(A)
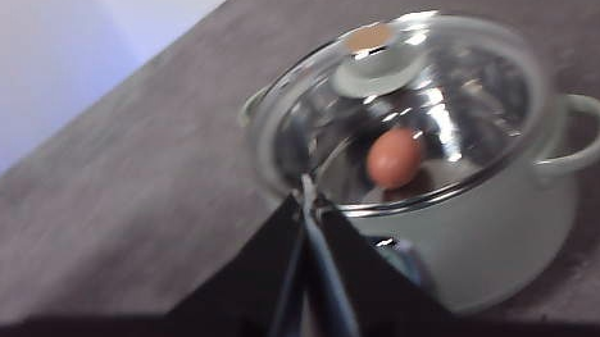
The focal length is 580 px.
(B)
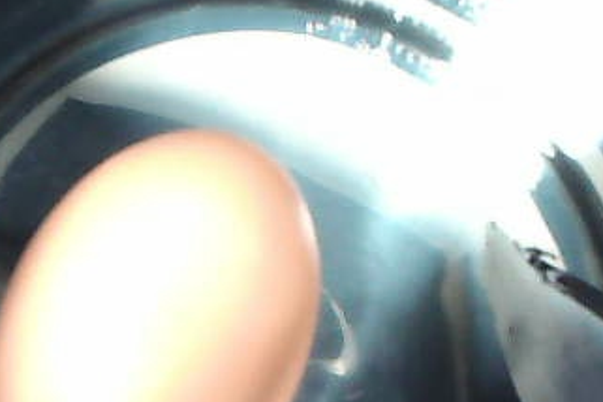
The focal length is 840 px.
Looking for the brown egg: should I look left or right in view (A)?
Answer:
right
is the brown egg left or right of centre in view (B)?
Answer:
left
